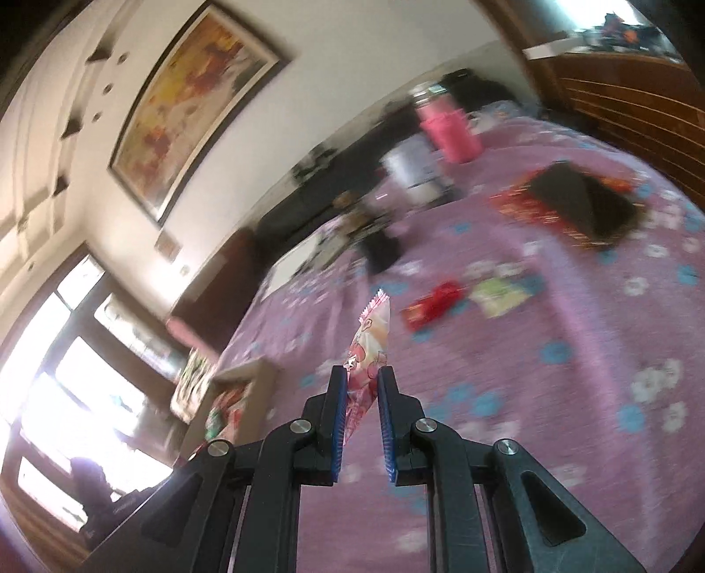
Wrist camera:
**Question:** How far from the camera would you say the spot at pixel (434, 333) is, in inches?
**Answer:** Approx. 10.3in.

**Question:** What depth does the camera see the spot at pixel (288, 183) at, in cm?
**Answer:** Approx. 175.9cm.

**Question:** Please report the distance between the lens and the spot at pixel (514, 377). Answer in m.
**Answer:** Approx. 0.174m.

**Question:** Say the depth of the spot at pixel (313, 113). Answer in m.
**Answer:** Approx. 1.423m.

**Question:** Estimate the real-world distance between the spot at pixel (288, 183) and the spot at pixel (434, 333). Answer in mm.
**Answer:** Approx. 1837mm.

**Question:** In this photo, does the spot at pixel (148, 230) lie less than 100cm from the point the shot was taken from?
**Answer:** No.

